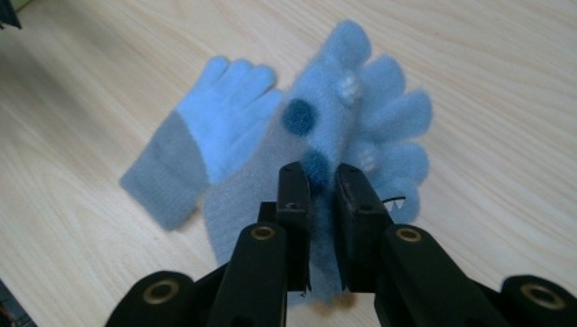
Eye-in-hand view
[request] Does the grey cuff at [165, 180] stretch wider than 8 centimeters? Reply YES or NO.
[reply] NO
